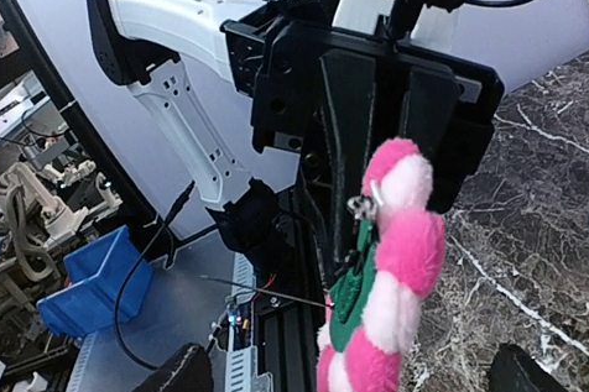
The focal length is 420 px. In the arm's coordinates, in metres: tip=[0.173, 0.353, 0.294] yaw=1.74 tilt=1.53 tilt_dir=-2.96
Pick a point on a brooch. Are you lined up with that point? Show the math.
Brooch: at (384, 292)
Where the gripper would land if it went straight down: (352, 369)
Error right in the picture ≈ 0.016 m
Error up in the picture ≈ 0.000 m
Picture right, in the arm's axes = (cos(yaw), sin(yaw)) = (cos(1.74), sin(1.74)) = (-0.168, 0.986)
Picture up, in the arm's axes = (-sin(yaw), cos(yaw)) = (-0.986, -0.168)
Move = error right * picture right + error up * picture up = 0.016 * (-0.168, 0.986) + 0.000 * (-0.986, -0.168) = (-0.003, 0.016) m
Goal = tip + move = (0.173, 0.353) + (-0.003, 0.016) = (0.170, 0.369) m
Length of the move = sqrt((-0.003)^2 + 0.016^2) = 0.016 m
Lined up (within 0.02 m)? 0.016 < 0.02, so yes
